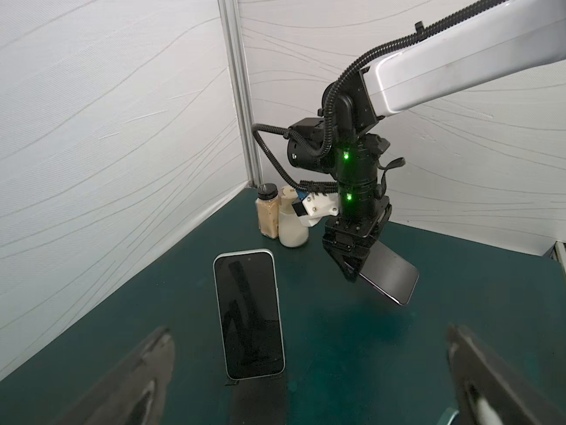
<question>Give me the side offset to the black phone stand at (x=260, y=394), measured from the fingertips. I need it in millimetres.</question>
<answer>Should be 60 mm left.</answer>
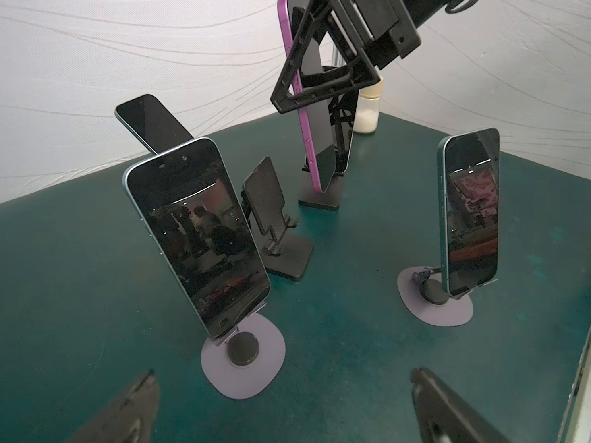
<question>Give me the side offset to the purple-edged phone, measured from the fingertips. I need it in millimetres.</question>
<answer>Should be 29 mm right.</answer>
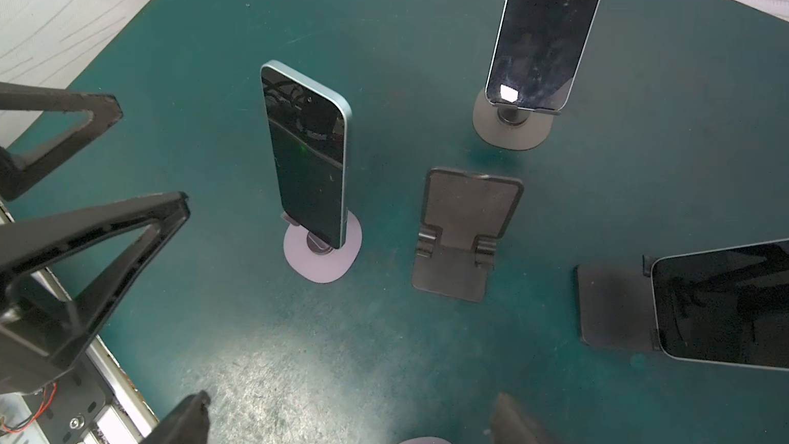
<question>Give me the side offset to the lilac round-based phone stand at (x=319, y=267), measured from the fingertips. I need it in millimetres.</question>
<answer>Should be 27 mm left.</answer>
